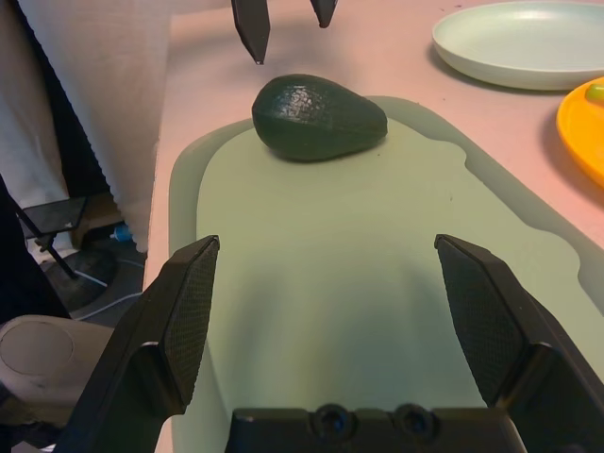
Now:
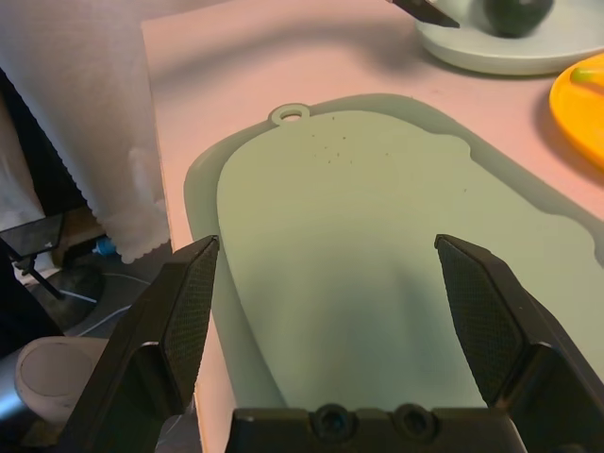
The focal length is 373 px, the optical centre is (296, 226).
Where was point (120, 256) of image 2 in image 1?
[135, 244]
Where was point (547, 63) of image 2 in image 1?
[565, 78]
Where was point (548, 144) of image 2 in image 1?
[551, 160]
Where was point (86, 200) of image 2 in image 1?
[109, 186]
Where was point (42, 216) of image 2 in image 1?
[67, 197]
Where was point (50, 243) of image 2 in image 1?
[70, 224]
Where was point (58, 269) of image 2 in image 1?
[75, 250]
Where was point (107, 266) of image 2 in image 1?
[121, 252]
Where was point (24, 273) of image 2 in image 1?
[42, 249]
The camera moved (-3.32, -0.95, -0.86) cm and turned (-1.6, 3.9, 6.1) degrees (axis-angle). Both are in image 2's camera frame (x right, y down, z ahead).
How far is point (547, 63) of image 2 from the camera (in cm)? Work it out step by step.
Same point in image 1: (565, 78)
Lens distortion: small
Corrected for the turn = (565, 78) rotated by (1.6, -3.9, -6.1) degrees = (514, 47)
Shift in x = 514 - 547 = -33 px
Pixels from centre = 514 - 296 = 218 px
Depth = (focal length * move right - pixels from centre * move ahead) / shift = (373 * (-3.32) - 218 * (-0.86)) / (-33) = (-1238.36 - (-187.48)) / (-33) = -1050.88 / (-33) = 31.8 cm
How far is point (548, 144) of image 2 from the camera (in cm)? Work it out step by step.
Same point in image 1: (551, 160)
Lens distortion: small
Corrected for the turn = (551, 160) rotated by (1.6, -3.9, -6.1) degrees = (508, 128)
Shift in x = 508 - 548 = -40 px
Pixels from centre = 508 - 296 = 212 px
Depth = (focal length * move right - pixels from centre * move ahead) / shift = (373 * (-3.32) - 212 * (-0.86)) / (-40) = (-1238.36 - (-182.32)) / (-40) = -1056.04 / (-40) = 26.4 cm
